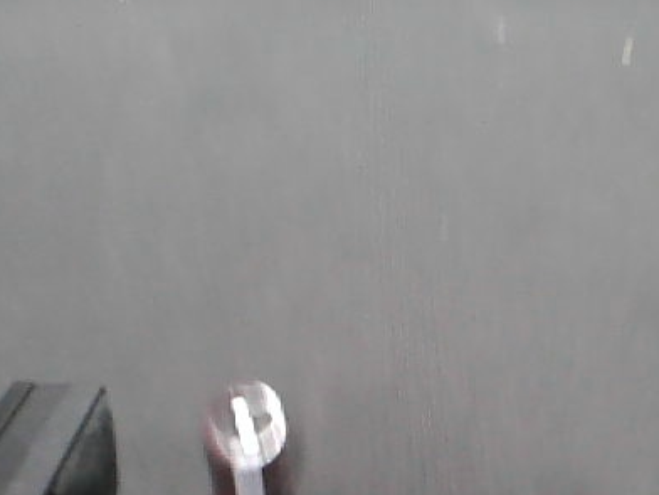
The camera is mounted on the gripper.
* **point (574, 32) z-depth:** 599 mm
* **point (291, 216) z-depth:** 440 mm
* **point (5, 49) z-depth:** 560 mm
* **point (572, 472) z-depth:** 327 mm
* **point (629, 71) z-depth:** 558 mm
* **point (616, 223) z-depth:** 439 mm
